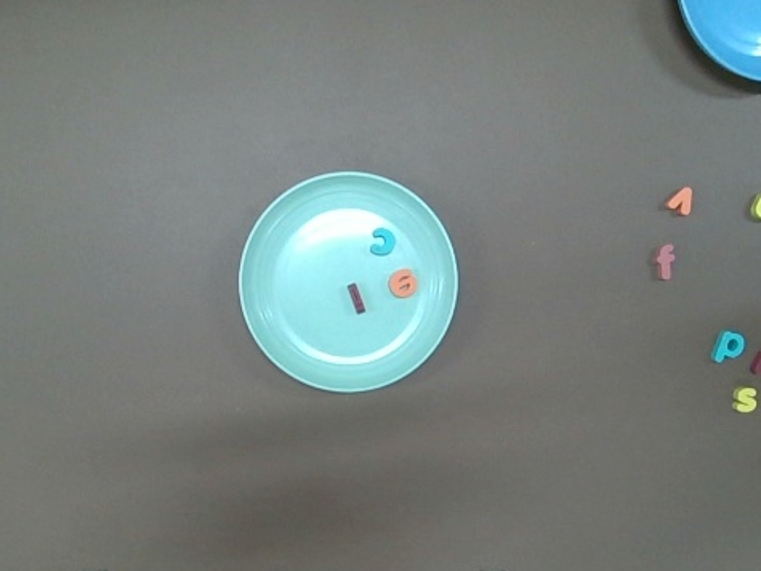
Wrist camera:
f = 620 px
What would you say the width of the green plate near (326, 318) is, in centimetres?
Probably around 19.6 centimetres.

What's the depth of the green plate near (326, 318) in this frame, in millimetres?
Roughly 584 millimetres from the viewpoint.

